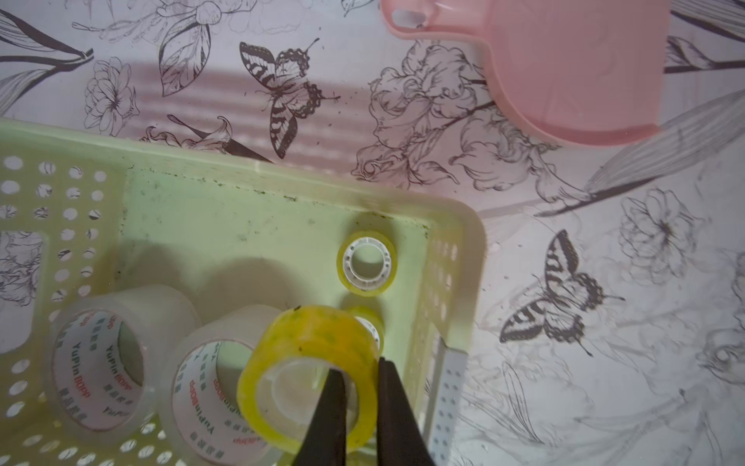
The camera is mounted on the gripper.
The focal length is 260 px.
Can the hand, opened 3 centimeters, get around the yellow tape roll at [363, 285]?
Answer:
nope
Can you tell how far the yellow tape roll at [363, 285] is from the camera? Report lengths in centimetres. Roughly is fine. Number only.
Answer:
20
